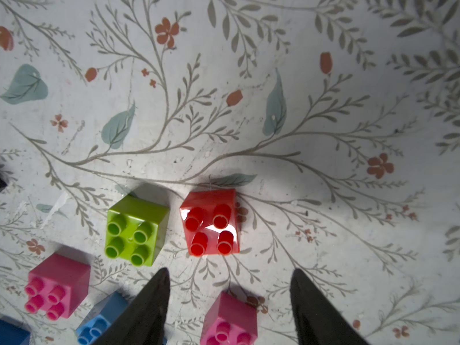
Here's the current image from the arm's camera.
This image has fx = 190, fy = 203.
1. Is pulling the red brick at 210,222 to the left in the photo a way to move it away from the lime green brick at 135,229?
A. yes
B. no
B. no
2. If a robot asked for the item further left, in the camera's view, chose wrongly, which did it take, the pink brick at 230,319 or the lime green brick at 135,229?
A. the pink brick
B. the lime green brick
A. the pink brick
